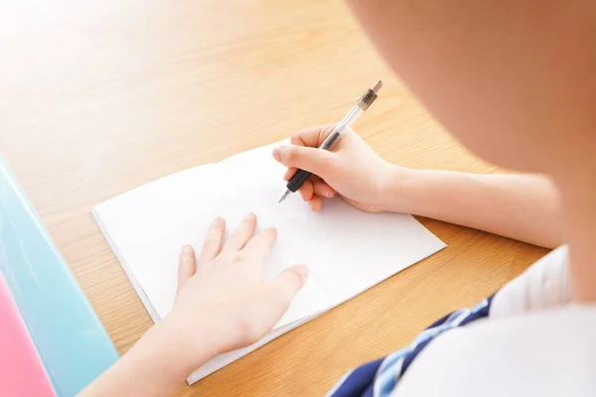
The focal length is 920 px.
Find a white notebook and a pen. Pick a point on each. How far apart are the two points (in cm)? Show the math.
White notebook: pixel (301, 237), depth ≈ 76.3 cm
Pen: pixel (335, 136), depth ≈ 81.3 cm
Difference in the image plane ≈ 9.3 cm
Depth difference = 81.3 − 76.3 = 5.0 cm
Distance = √(difference in the image plane² + depth difference²) = √(9.3² + 5.0²) = 10.6 cm
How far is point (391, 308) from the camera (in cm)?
70.8
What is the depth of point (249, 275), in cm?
71.5
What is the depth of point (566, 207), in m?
0.489
